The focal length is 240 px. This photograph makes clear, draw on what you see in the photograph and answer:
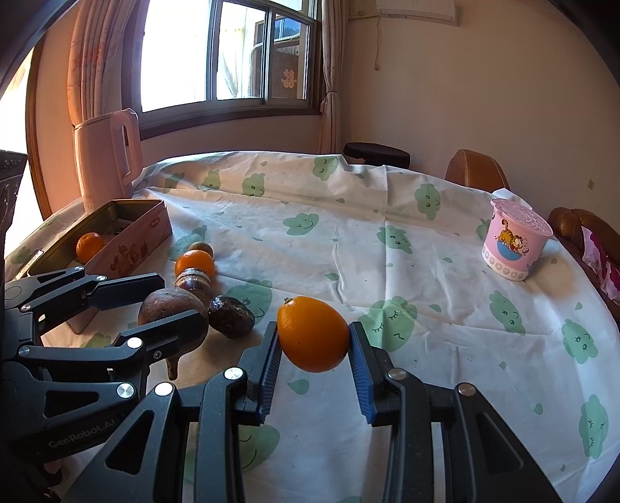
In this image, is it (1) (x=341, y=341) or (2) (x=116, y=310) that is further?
(2) (x=116, y=310)

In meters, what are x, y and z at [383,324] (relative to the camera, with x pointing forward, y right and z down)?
(0.180, 0.057, 0.046)

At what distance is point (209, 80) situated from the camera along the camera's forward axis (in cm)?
104.0

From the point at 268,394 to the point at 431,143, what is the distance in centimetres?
247.0

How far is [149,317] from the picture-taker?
0.374 feet

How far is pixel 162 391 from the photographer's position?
6.1 cm

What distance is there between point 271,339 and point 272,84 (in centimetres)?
202.6

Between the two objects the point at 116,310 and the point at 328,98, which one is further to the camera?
the point at 328,98

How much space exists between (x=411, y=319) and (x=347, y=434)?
0.108 meters

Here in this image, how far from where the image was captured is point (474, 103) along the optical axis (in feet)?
4.605

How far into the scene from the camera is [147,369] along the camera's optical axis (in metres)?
0.078

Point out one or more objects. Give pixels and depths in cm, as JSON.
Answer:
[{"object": "bright orange fruit", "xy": [313, 334], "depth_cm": 10.1}]

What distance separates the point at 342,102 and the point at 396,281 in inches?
101.49

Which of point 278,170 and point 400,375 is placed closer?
point 400,375

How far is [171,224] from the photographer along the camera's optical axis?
281 millimetres

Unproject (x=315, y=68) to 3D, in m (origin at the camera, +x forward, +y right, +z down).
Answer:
(1.674, 0.024, -1.883)

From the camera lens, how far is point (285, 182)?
37.0 centimetres

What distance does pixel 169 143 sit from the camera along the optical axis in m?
1.010
